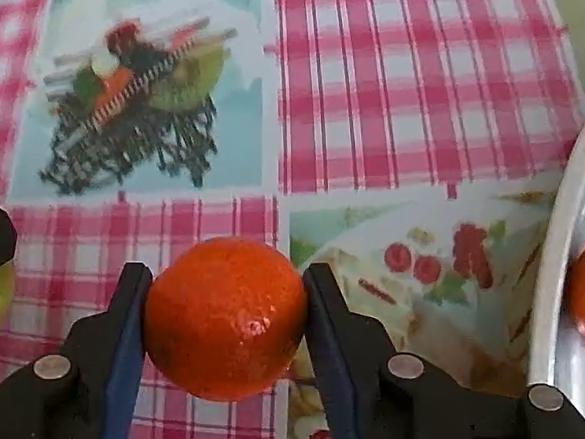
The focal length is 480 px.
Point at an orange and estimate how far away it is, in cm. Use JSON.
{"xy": [226, 313], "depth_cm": 9.8}
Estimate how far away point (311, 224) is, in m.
0.164
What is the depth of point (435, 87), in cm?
17.0
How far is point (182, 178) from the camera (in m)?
0.183
